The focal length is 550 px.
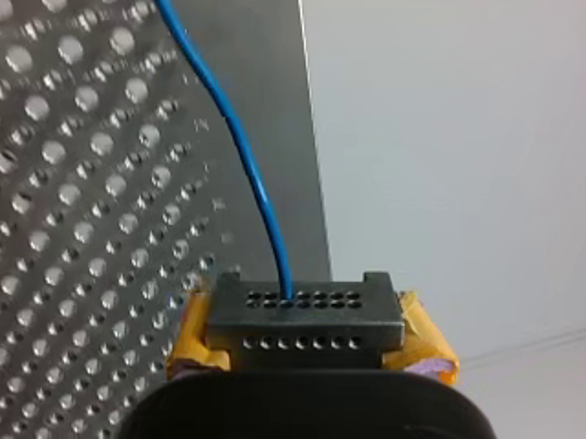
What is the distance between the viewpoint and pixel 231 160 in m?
0.252

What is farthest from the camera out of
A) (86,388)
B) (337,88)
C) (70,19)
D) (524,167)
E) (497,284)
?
(497,284)

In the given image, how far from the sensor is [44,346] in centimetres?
28.2

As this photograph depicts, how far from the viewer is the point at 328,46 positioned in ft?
1.954

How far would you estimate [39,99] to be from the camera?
0.735 feet

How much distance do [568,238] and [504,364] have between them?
0.326m

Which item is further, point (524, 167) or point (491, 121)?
point (524, 167)

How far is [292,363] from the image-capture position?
0.114 meters

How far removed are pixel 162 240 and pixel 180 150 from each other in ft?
0.152

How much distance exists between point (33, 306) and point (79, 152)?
0.084m

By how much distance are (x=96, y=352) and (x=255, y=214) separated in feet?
0.368

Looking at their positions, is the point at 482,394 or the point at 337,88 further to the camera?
the point at 482,394

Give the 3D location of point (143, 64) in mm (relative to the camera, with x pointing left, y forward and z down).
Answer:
(60, 225, -62)

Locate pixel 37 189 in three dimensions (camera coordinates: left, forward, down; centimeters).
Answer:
(11.1, 24.1, -1.3)

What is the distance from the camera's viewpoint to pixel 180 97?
23.5 cm

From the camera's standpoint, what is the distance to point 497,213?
1042 mm

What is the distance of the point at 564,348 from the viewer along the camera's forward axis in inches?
50.64

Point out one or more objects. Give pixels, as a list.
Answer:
- cable (257, 174)
